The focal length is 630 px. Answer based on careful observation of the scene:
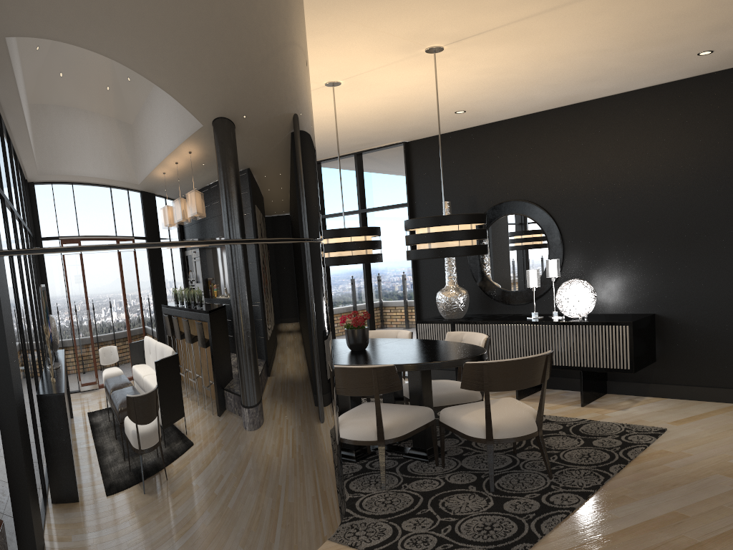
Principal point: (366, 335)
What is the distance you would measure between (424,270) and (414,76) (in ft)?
9.48

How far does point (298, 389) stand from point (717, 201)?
521cm

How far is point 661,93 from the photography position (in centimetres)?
539

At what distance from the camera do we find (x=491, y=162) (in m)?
6.52

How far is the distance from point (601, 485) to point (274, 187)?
10.8 ft

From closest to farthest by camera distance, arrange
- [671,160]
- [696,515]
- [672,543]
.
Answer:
1. [672,543]
2. [696,515]
3. [671,160]

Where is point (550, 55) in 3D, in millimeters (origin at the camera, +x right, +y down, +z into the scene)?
(1268, -1926, 4348)

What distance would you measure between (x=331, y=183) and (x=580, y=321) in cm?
383

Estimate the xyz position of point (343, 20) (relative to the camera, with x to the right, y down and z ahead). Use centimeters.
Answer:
(-12, -171, 343)

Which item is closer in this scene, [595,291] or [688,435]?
[688,435]

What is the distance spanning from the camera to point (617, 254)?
19.1 feet

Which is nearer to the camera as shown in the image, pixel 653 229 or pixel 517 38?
pixel 517 38

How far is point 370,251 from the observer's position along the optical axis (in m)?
4.68

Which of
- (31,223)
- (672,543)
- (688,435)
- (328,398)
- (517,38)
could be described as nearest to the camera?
(31,223)

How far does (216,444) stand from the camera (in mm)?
1020

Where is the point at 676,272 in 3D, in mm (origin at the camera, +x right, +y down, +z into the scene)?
(2701, -550, 5513)

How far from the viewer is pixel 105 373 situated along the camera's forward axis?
2.99 feet

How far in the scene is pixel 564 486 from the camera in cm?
375

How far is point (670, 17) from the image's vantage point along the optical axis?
3.78 meters

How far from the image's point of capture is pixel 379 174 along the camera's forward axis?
7.47 m

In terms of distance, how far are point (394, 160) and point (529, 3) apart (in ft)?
13.0

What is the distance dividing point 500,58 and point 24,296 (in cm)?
416

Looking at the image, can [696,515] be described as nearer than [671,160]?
Yes
